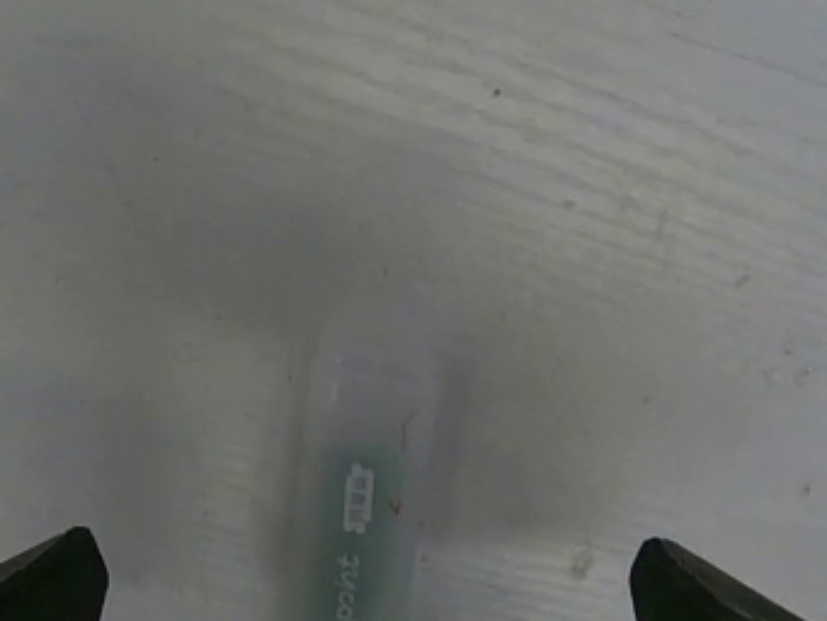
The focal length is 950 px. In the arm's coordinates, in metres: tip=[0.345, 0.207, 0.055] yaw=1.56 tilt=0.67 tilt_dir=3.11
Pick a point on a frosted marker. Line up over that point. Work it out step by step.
Frosted marker: pixel (345, 588)
Where the gripper would land: (369, 514)
Gap right in the image ≈ -0.005 m
Gap up in the image ≈ -0.014 m
Image right, in the arm's axes = (cos(yaw), sin(yaw)) = (cos(1.56), sin(1.56)) = (0.011, 1.000)
Image up, in the arm's axes = (-sin(yaw), cos(yaw)) = (-1.000, 0.011)
Move = gap right · image right + gap up · image up = -0.005 · (0.011, 1.000) + (-0.014) · (-1.000, 0.011) = (0.014, -0.005) m
Target = tip + move = (0.345, 0.207) + (0.014, -0.005) = (0.359, 0.202) m
Length of the move = √(0.014² + (-0.005)²) = 0.015 m
Lined up before the move (within 0.02 m)? 0.015 < 0.02, so yes
